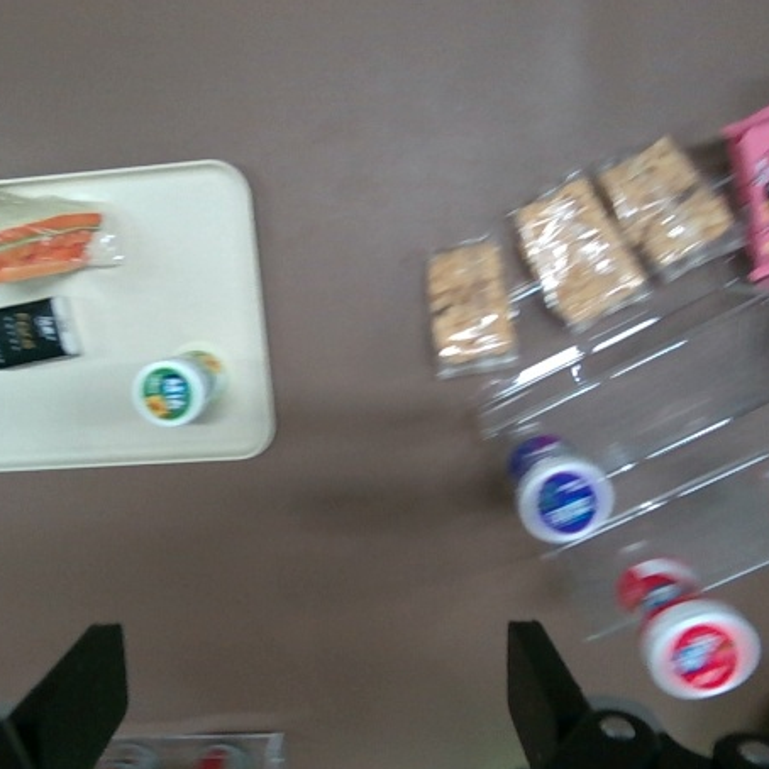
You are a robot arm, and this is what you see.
<question>Where is the red-lidded jar left-right relative to the gripper fingers, and how far? A rough figure will do.</question>
<answer>20 cm to the right.</answer>
<question>Is the red-lidded jar still farther away than 8 cm along the line the tool tip is pointing?</question>
<answer>Yes.</answer>
<question>The red-lidded jar - up or down from the gripper's centerline in the wrist image?</question>
<answer>Down.</answer>
